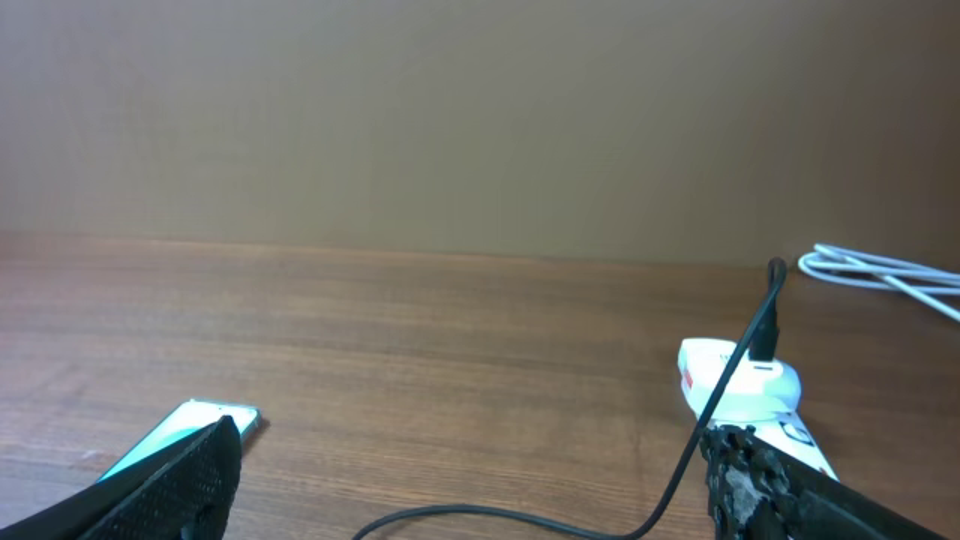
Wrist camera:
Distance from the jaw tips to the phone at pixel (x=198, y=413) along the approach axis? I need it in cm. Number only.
20.9
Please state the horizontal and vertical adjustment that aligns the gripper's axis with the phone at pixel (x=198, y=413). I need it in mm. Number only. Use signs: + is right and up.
[-207, -176]
